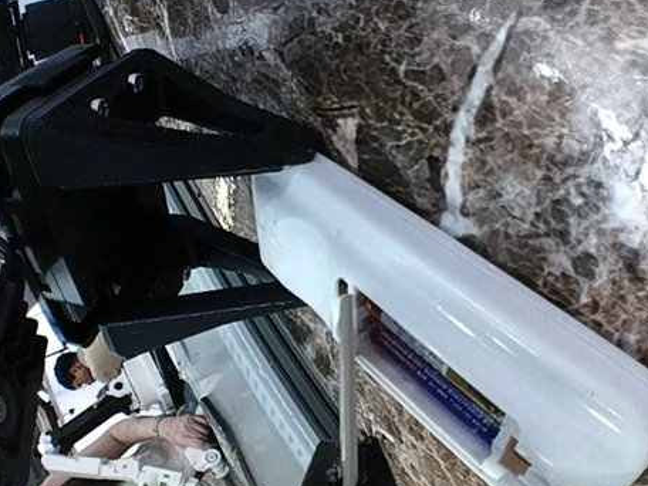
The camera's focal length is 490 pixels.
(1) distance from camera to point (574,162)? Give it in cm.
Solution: 7.4 cm.
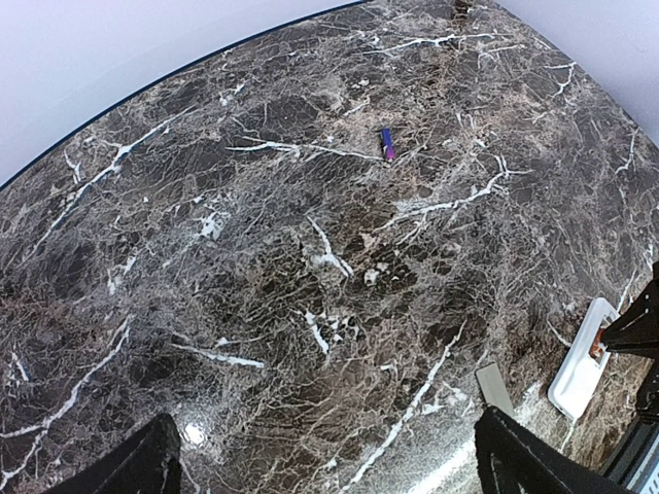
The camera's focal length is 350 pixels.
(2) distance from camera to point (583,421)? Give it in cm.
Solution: 26.4 cm.
